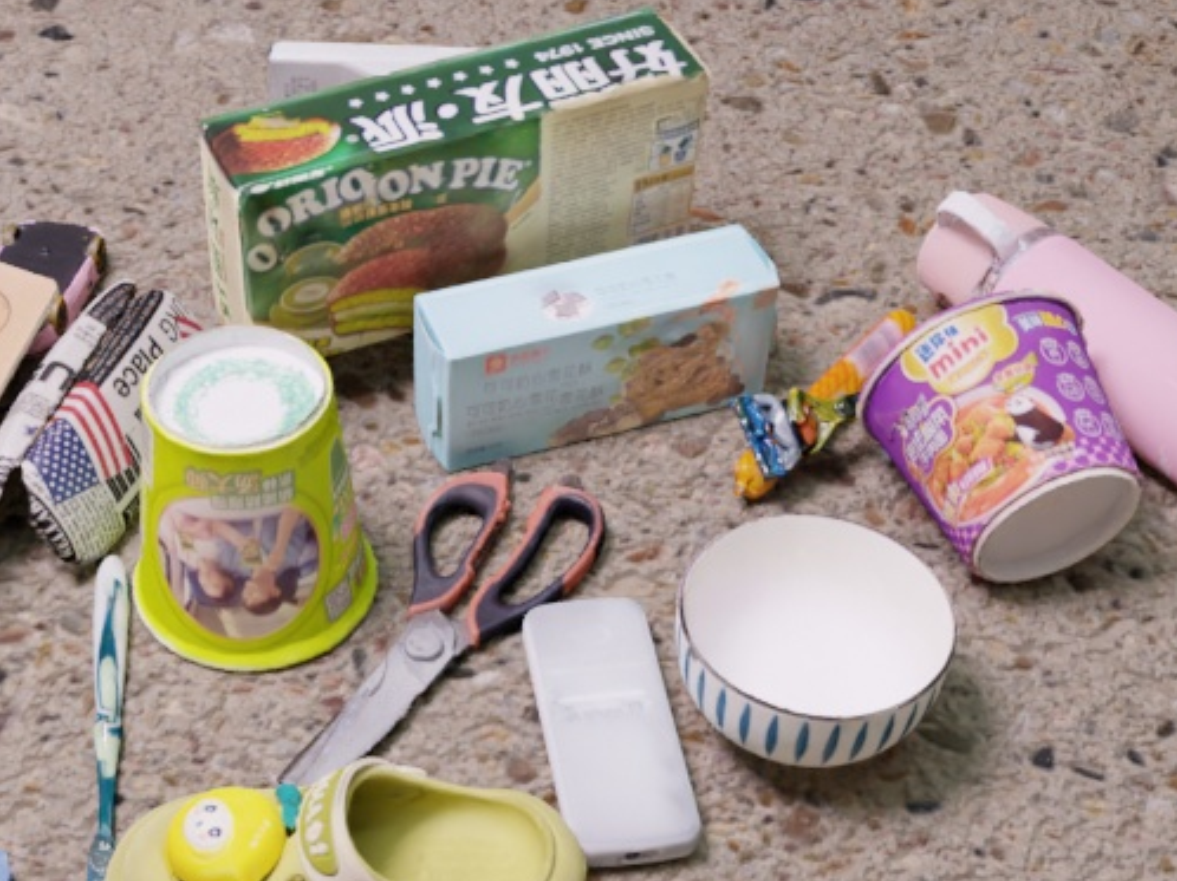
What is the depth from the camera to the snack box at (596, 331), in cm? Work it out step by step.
Edge pixels: (413, 389), (777, 306)
True size parallel to the image plane ≈ 18.0 cm
Size in pixels = √((777 − 413)² + (389 − 306)²) = 373 px
Focal length ≈ 2170 px
Depth = focal length × true size ÷ size in pixels = 2170 × 18.0 ÷ 373 = 104.7 cm
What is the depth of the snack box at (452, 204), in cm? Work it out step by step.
Edge pixels: (204, 213), (697, 159)
True size parallel to the image plane ≈ 23.8 cm
Size in pixels = √((697 − 204)² + (213 − 159)²) = 496 px
Depth = focal length × true size ÷ size in pixels = 2170 × 23.8 ÷ 496 = 104.1 cm
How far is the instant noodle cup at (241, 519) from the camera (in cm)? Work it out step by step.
Edge pixels: (256, 325), (256, 672)
True size parallel to the image plane ≈ 15.2 cm
Size in pixels = 672 − 325 = 347 px
Depth = focal length × true size ÷ size in pixels = 2170 × 15.2 ÷ 347 = 95.1 cm
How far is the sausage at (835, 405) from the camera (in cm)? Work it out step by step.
Edge pixels: (735, 467), (915, 326)
True size parallel to the image plane ≈ 11.2 cm
Size in pixels = √((915 − 735)² + (467 − 326)²) = 229 px
Depth = focal length × true size ÷ size in pixels = 2170 × 11.2 ÷ 229 = 106.1 cm
